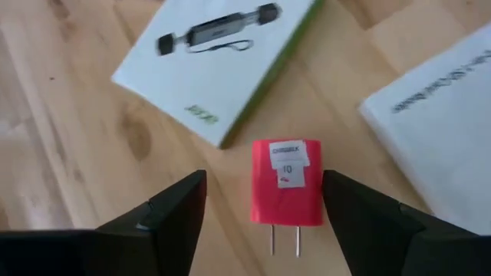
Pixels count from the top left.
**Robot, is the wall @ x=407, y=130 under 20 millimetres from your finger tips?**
not visible

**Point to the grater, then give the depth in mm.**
grater not visible

**Point to the pink charger, then give the depth in mm.**
x=288, y=182, 108 millimetres

